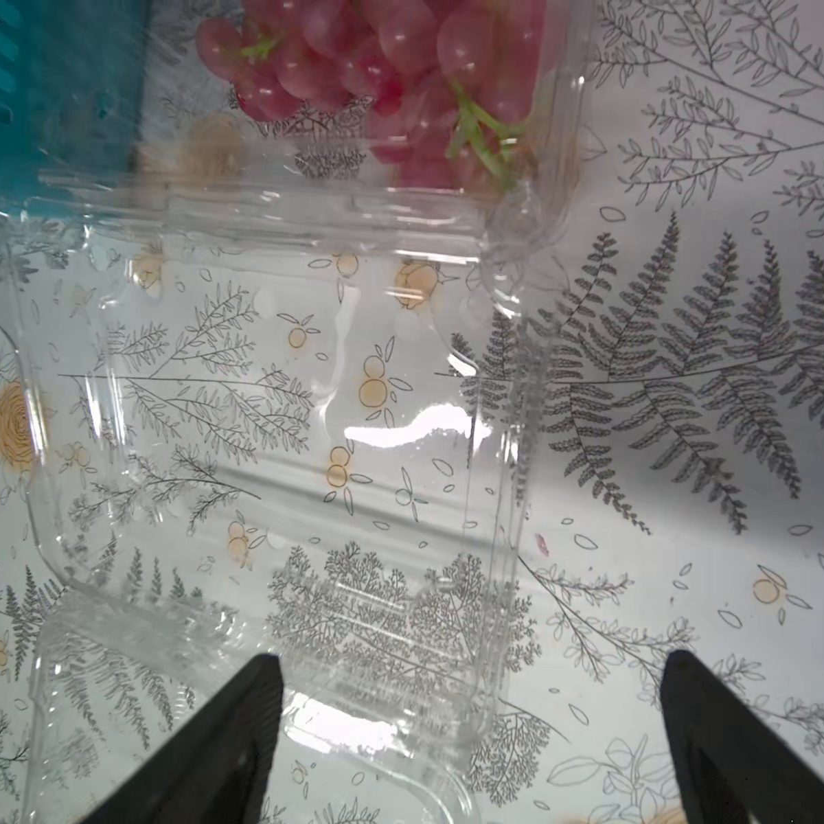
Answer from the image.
the container located at (283, 410) horizontal side vs hand - left
the container located at (283, 410) axial distance ahead of gripper - 121 mm
